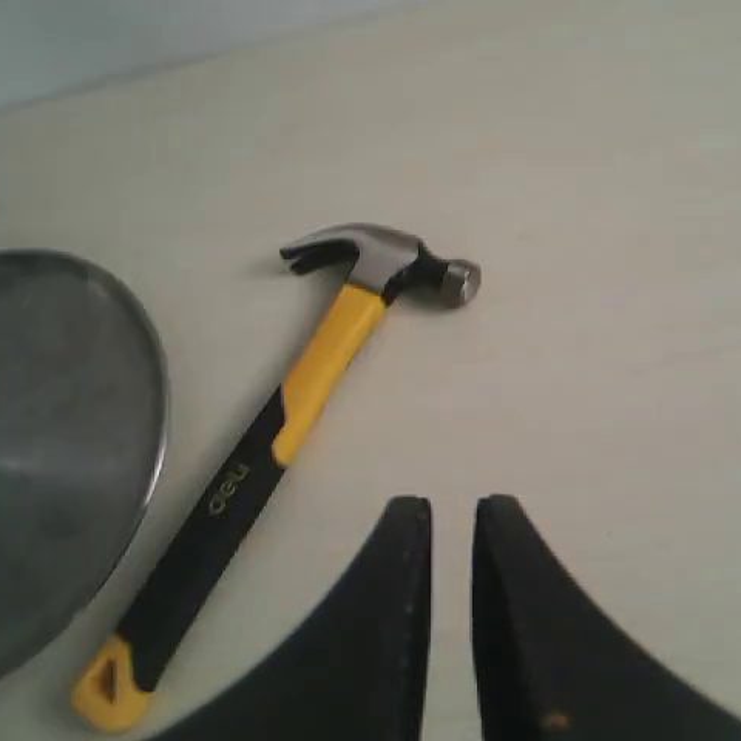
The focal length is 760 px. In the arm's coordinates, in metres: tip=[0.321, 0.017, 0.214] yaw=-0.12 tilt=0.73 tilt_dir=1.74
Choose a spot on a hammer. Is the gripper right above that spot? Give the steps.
Hammer: pixel (290, 426)
Going straight down, the gripper lands at: (571, 591)
Error right in the image ≈ -0.132 m
Error up in the image ≈ 0.076 m
Image right, in the arm's axes = (cos(yaw), sin(yaw)) = (cos(-0.12), sin(-0.12)) = (0.993, -0.120)
Image up, in the arm's axes = (-sin(yaw), cos(yaw)) = (0.120, 0.993)
Move = error right · image right + error up · image up = -0.132 · (0.993, -0.120) + 0.076 · (0.120, 0.993) = (-0.122, 0.091) m
Target = tip + move = (0.321, 0.017) + (-0.122, 0.091) = (0.199, 0.108) m
Length of the move = √((-0.122)² + 0.091²) = 0.152 m
Lined up (within 0.02 m)? 0.152 ≥ 0.02, so no
